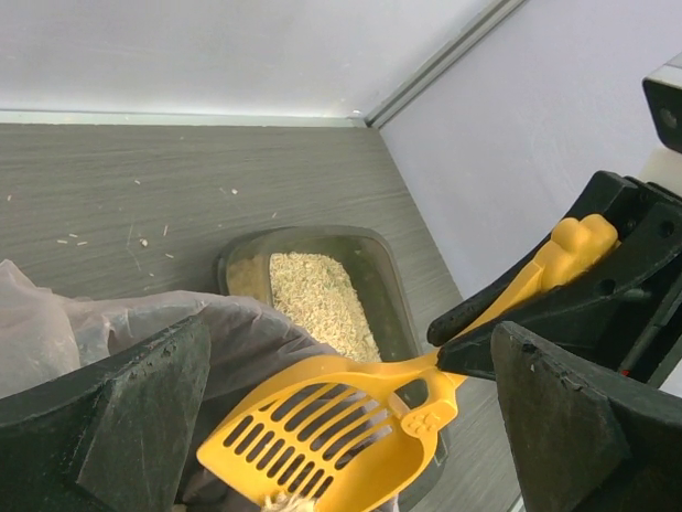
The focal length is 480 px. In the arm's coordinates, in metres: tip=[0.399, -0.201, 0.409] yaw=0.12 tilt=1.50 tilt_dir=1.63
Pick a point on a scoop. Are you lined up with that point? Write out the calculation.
Scoop: pixel (323, 438)
Spot straight below the gripper: (71, 492)
Gap right in the image ~ 0.079 m
Gap up in the image ~ 0.005 m
Image right, in the arm's axes = (cos(yaw), sin(yaw)) = (cos(0.12), sin(0.12)) = (0.993, 0.120)
Image up, in the arm's axes = (-sin(yaw), cos(yaw)) = (-0.120, 0.993)
Move = gap right * image right + gap up * image up = 0.079 * (0.993, 0.120) + 0.005 * (-0.120, 0.993) = (0.078, 0.014) m
Goal = tip + move = (0.399, -0.201) + (0.078, 0.014) = (0.477, -0.187) m
Distance to move = sqrt(0.078**2 + 0.014**2) = 0.079 m
Lined up (within 0.02 m)? 0.079 >= 0.02, so no
